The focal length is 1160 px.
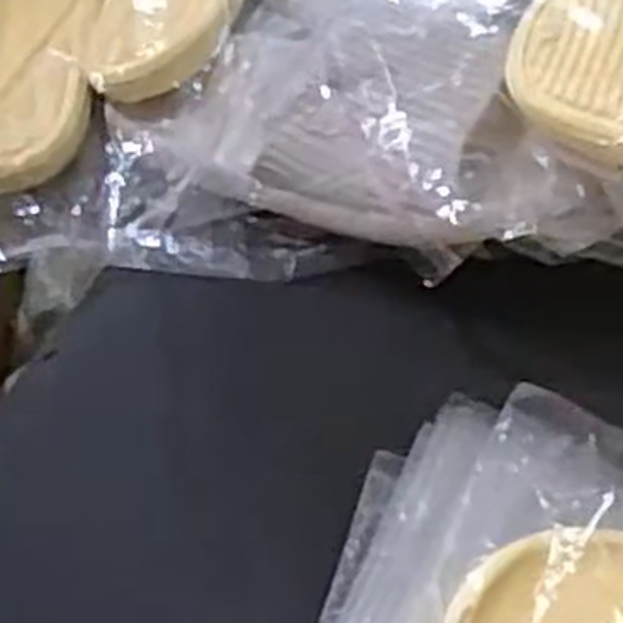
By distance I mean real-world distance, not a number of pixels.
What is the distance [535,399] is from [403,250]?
82mm

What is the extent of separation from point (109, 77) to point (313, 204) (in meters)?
0.151

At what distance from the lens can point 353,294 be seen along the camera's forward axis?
580mm

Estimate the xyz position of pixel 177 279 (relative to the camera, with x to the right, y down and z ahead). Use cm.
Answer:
(-6.6, -1.6, 56.9)

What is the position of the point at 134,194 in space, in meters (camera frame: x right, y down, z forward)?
(-0.093, -0.062, 0.602)

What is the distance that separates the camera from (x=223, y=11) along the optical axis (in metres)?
0.620

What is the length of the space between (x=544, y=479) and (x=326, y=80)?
0.201m

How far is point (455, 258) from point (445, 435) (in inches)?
2.90

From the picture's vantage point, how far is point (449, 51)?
528 millimetres

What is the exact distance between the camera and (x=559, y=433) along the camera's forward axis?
1.570 ft

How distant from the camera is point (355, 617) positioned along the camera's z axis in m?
0.447

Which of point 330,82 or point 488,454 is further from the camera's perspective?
point 330,82

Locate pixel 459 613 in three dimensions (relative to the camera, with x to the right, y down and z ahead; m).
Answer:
(0.052, 0.107, 0.434)

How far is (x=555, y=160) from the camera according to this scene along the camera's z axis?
19.91 inches

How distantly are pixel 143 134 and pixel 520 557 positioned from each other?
30.2cm

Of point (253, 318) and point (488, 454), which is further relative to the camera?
point (253, 318)

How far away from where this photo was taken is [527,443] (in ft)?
1.558

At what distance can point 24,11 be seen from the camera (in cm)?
68.8

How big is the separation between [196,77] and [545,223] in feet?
0.703

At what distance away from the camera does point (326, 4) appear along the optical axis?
548mm
